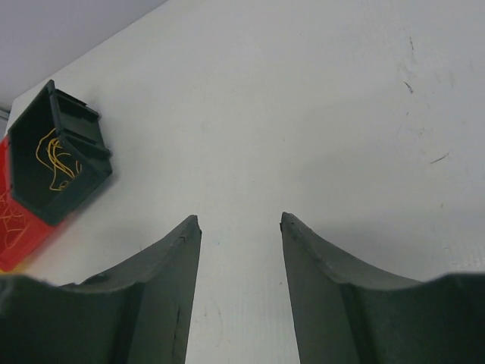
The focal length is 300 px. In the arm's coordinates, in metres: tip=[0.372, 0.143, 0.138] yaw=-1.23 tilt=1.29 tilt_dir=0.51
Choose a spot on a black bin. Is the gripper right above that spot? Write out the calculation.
Black bin: pixel (76, 193)
Where the gripper would land: (317, 250)
Offset right in the picture ≈ -0.316 m
Offset up in the picture ≈ 0.095 m
Picture right, in the arm's axes = (cos(yaw), sin(yaw)) = (cos(-1.23), sin(-1.23)) = (0.334, -0.942)
Picture up, in the arm's axes = (-sin(yaw), cos(yaw)) = (0.942, 0.334)
Move = offset right × picture right + offset up × picture up = -0.316 × (0.334, -0.942) + 0.095 × (0.942, 0.334) = (-0.016, 0.329) m
New position = tip + move = (0.372, 0.143) + (-0.016, 0.329) = (0.356, 0.472) m
Length of the move = √((-0.016)² + 0.329²) = 0.329 m
Lined up (within 0.02 m)? 0.329 ≥ 0.02, so no
